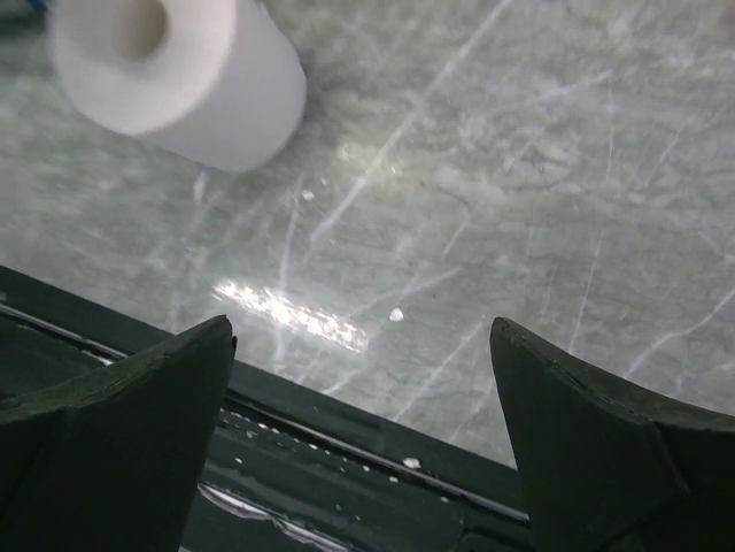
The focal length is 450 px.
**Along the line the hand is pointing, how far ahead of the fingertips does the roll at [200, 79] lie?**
141 millimeters.

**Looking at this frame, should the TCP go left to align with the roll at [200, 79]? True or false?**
True.

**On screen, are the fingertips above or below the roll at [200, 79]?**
Below.

